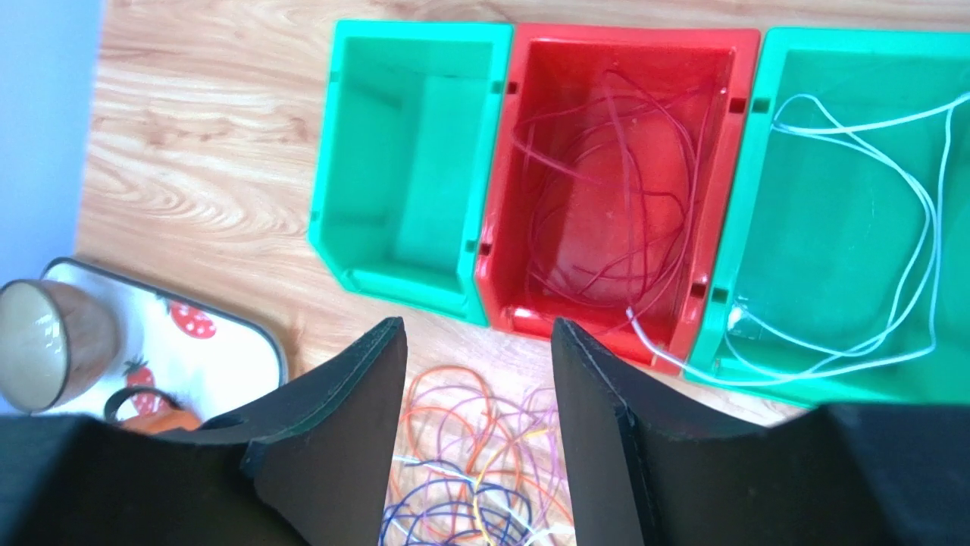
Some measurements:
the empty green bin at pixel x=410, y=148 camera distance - 37.4 cm
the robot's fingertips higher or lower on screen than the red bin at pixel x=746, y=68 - Lower
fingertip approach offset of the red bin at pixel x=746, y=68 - 13.2 cm
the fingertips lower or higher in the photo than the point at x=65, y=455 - Higher
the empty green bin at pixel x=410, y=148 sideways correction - Left 5.2 cm
